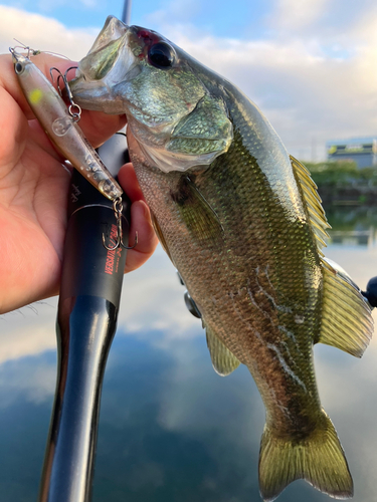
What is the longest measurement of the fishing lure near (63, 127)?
approximately 8.3 cm

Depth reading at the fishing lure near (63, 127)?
approximately 18.5 cm

